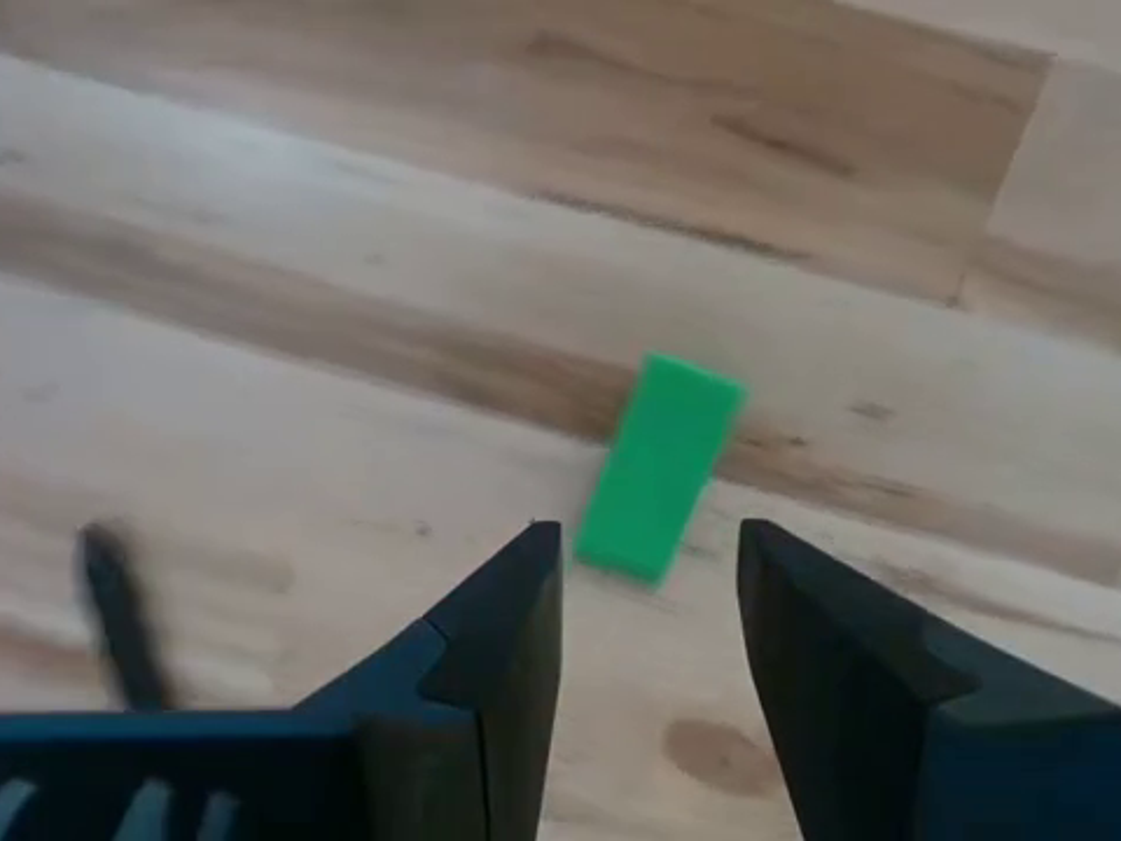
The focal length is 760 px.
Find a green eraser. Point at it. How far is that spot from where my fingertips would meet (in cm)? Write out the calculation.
Where the fingertips would meet: pixel (662, 549), depth ≈ 10.9 cm
Green eraser: pixel (678, 421), depth ≈ 14.8 cm
Forward = object depth - fingertip depth = 14.8 - 10.9 = 3.9 cm
Right of the fingertips ≈ 0.7 cm
Down from the fingertips ≈ -1.8 cm
Straight-line distance = √(forward² + right² + down²) = √(3.9² + 0.7² + (-1.8)²) = 4.4 cm
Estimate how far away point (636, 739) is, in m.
0.174
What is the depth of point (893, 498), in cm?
15.0
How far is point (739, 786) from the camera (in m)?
0.174
